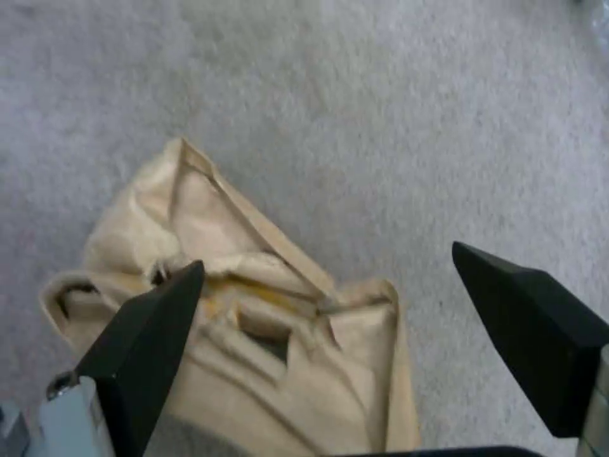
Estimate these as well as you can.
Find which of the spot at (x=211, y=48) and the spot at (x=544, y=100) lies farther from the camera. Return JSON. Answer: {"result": "spot at (x=544, y=100)"}
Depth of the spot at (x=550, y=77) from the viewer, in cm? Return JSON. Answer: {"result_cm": 27}
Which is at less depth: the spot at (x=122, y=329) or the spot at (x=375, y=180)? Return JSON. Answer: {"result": "spot at (x=122, y=329)"}
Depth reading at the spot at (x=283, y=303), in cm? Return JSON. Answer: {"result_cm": 18}
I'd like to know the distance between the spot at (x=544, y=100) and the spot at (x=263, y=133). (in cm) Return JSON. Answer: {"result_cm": 25}
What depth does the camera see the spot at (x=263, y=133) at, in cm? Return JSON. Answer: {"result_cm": 20}
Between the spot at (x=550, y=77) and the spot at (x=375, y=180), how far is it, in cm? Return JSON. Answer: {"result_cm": 20}
